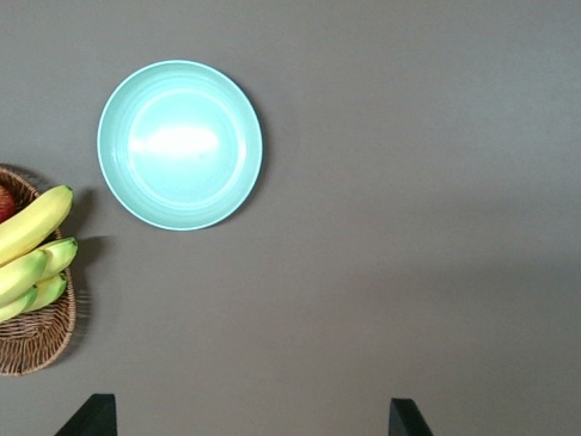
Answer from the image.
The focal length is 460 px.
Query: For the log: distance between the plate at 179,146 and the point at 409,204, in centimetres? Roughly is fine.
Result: Just about 29 cm.
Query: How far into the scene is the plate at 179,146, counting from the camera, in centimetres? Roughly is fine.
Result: Its depth is about 57 cm.
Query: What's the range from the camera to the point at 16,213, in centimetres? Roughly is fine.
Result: Estimated at 56 cm.
